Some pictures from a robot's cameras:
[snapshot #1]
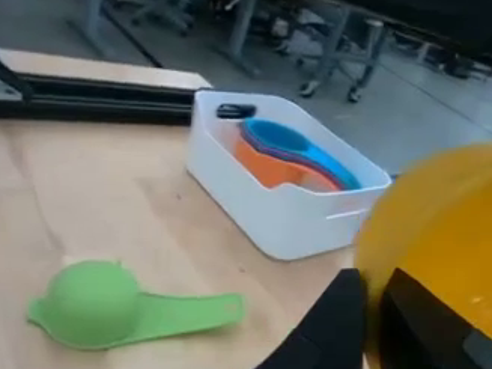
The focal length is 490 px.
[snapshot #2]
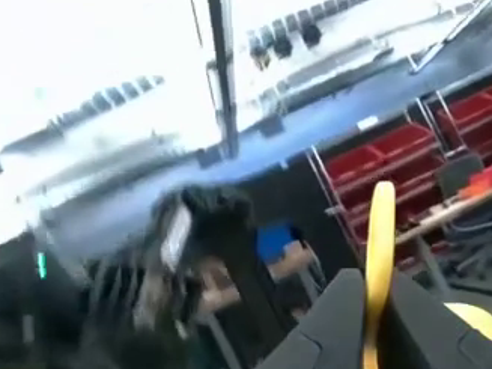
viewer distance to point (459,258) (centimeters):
367
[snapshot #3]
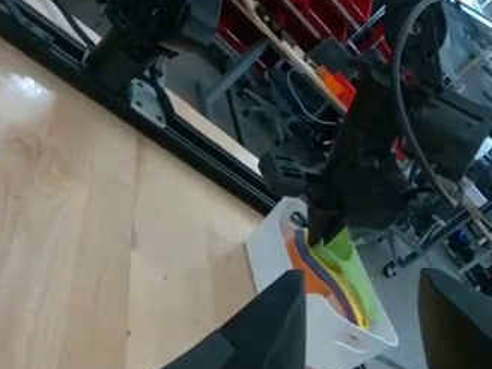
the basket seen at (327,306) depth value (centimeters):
45
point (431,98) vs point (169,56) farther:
point (169,56)
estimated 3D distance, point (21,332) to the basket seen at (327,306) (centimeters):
26
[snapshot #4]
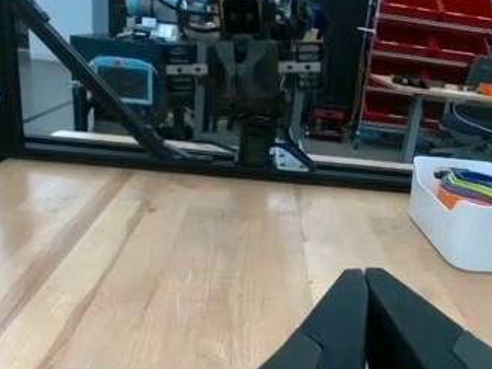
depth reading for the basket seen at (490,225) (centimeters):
47
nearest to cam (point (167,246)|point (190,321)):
point (190,321)
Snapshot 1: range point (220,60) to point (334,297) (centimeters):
368
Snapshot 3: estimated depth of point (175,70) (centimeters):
344
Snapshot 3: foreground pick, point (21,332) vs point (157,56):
point (21,332)
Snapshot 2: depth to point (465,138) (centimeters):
393
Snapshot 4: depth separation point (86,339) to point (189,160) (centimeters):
37
